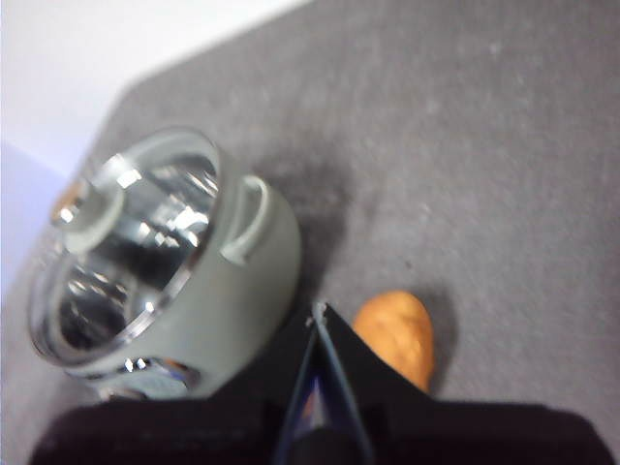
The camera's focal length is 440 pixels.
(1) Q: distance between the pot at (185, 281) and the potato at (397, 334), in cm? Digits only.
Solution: 15.8
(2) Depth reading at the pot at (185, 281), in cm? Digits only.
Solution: 32.1
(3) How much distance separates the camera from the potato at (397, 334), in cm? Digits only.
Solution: 30.4
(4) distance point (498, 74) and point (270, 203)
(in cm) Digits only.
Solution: 26.8
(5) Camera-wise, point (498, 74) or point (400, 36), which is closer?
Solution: point (498, 74)
